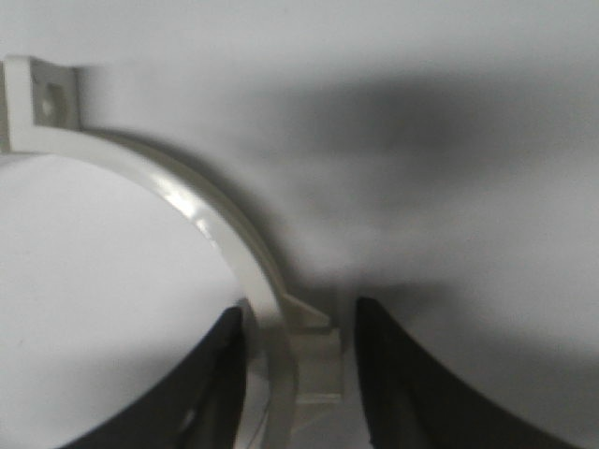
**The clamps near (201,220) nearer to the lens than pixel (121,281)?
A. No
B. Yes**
B.

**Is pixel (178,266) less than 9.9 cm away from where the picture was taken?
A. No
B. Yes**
A.

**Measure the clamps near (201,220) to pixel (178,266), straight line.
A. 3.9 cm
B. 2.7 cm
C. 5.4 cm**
B.

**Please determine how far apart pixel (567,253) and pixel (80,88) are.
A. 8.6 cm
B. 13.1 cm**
B.

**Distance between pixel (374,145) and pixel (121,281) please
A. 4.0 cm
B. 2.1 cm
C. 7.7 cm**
C.

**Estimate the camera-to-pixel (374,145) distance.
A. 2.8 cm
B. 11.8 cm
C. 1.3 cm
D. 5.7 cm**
B.

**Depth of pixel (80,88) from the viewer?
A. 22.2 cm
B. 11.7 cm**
B.

